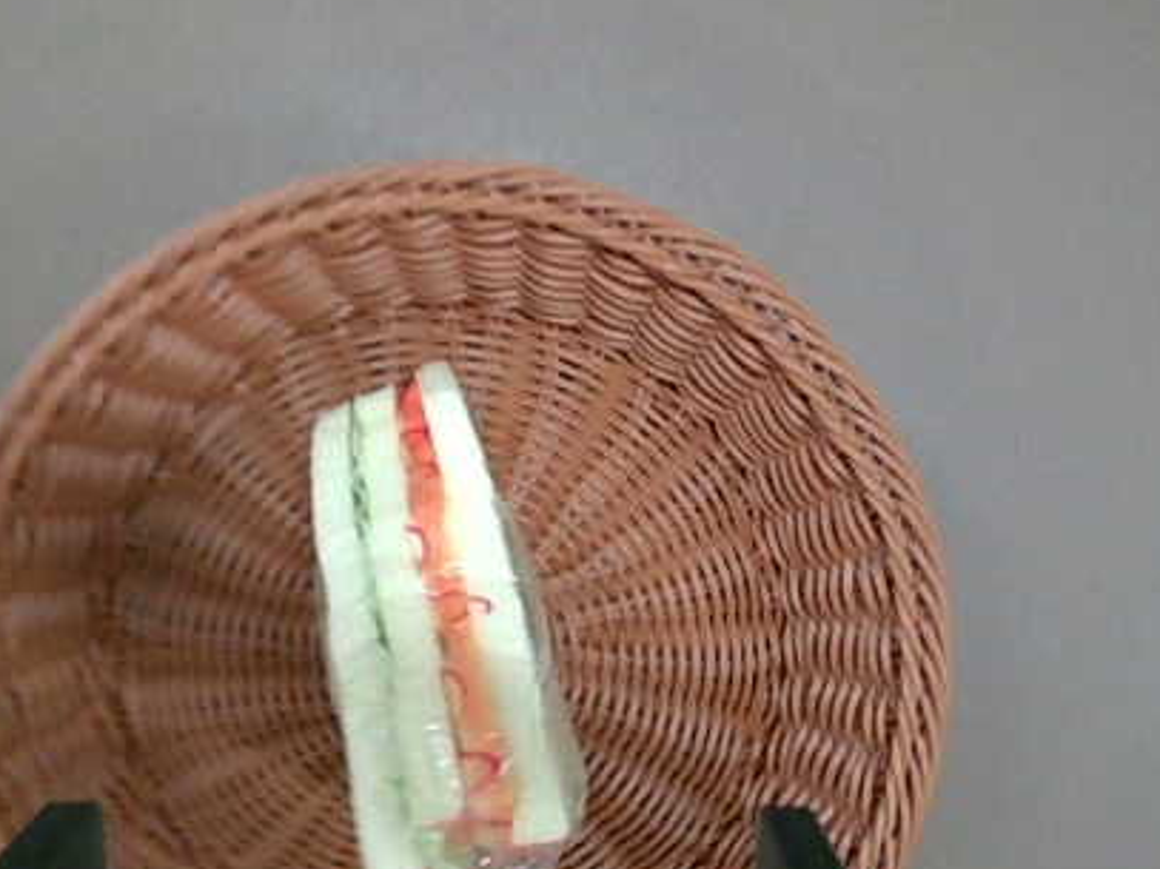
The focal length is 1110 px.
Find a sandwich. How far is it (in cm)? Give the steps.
Location: (434, 631)
Edges: (329, 675), (545, 622)
Size in pixels = √((545 - 329)² + (675 - 622)²) = 222 px
Physical size ≈ 5.5 cm
Depth = focal length · physical size / size in pixels = 1110 · 5.5 / 222 = 27.5 cm
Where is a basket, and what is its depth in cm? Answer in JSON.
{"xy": [742, 485], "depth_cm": 36.1}
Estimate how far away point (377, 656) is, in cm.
27.0
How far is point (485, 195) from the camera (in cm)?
30.4
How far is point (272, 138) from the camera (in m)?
0.355
